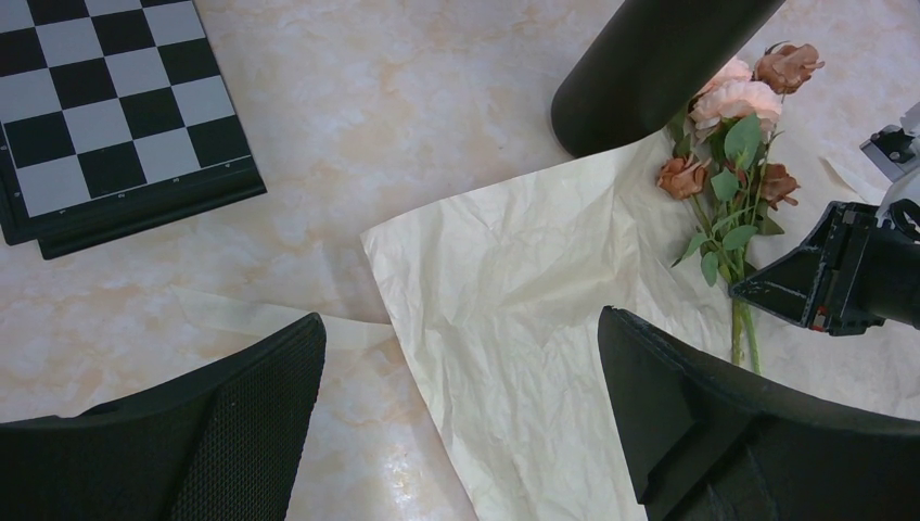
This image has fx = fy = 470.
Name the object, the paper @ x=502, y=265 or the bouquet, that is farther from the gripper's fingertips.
the bouquet
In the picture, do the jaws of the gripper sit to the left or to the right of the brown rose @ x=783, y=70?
left
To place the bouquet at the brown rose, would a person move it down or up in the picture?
up
